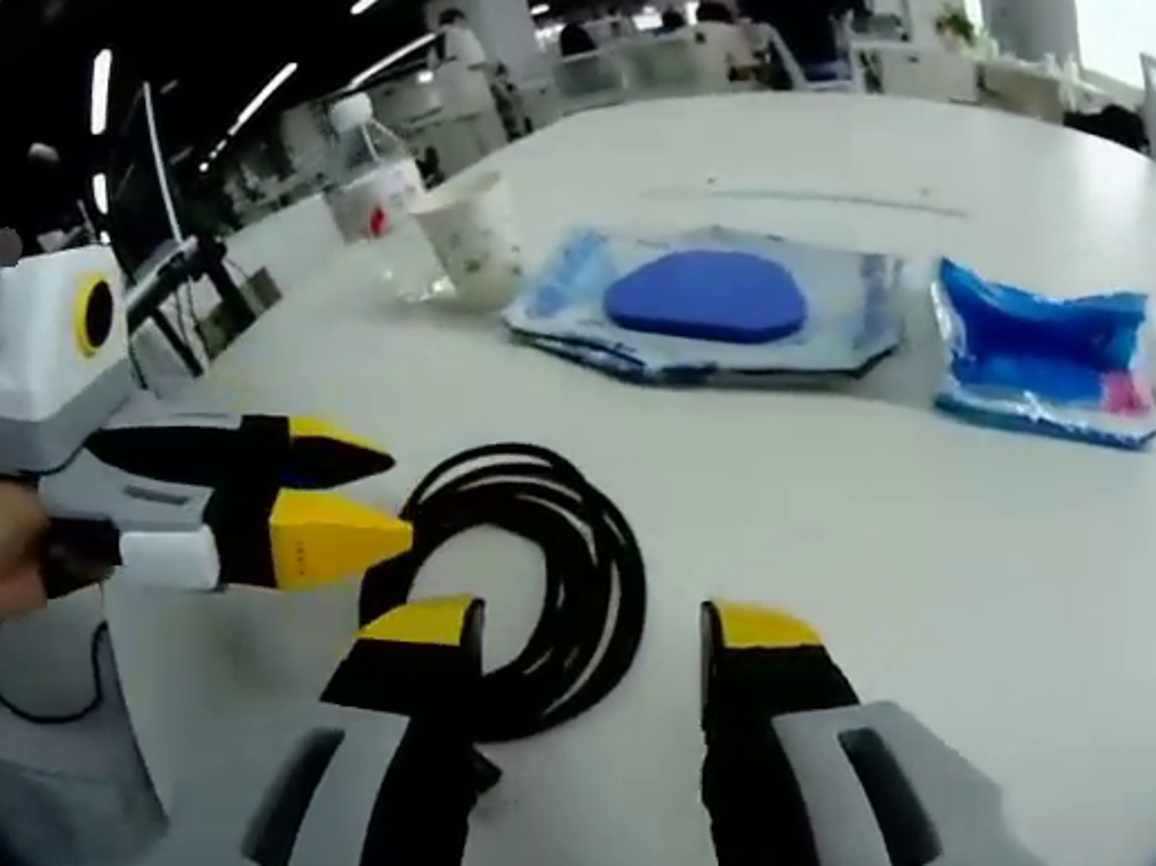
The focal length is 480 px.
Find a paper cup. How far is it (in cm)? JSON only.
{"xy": [468, 216], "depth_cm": 26.7}
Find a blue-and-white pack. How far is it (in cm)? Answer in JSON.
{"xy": [557, 317], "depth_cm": 26.5}
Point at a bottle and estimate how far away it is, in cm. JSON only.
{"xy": [378, 182], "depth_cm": 29.8}
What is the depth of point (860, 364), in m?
0.167
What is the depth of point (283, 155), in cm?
416.8
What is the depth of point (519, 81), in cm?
292.6
